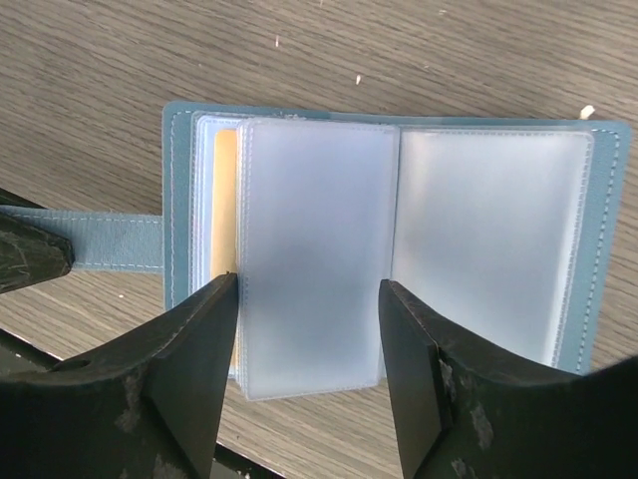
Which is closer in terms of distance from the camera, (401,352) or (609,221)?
(401,352)

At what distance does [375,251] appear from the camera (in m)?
0.15

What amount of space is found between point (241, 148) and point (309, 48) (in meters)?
0.05

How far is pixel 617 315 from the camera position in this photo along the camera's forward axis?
0.521 feet

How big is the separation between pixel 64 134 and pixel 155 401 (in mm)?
161

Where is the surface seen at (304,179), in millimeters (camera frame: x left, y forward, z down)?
(5, 142, -20)

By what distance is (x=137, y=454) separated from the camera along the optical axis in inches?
2.64

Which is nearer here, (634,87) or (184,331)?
(184,331)

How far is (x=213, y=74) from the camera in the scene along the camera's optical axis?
0.562 ft

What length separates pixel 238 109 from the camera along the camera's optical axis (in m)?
0.17

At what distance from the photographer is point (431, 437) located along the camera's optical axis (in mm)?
83

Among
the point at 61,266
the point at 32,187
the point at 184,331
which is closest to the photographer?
the point at 184,331

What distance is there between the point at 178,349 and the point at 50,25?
17.0cm

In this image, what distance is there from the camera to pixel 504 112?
6.08 inches

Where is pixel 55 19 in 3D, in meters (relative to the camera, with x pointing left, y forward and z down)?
(0.112, 0.180, -0.093)

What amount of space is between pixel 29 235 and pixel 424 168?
0.13 metres

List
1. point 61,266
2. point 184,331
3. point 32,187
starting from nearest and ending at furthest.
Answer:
1. point 184,331
2. point 61,266
3. point 32,187

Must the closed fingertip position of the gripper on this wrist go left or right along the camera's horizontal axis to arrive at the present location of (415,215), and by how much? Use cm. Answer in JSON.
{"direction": "right", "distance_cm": 3.8}

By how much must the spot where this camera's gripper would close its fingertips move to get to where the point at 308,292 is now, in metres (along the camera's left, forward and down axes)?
(-0.001, 0.001, 0.001)

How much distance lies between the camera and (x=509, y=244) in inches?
5.91

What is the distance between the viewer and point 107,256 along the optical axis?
14.8cm

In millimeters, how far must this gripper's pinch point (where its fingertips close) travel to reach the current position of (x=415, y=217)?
46

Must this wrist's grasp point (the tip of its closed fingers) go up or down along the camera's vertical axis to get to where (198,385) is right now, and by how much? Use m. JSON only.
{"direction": "down", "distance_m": 0.017}

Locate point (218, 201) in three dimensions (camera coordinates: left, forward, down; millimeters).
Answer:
(34, 147, -13)

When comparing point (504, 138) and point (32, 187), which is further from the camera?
point (32, 187)

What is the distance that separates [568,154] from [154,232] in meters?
0.15

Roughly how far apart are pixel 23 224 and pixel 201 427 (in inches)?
3.36
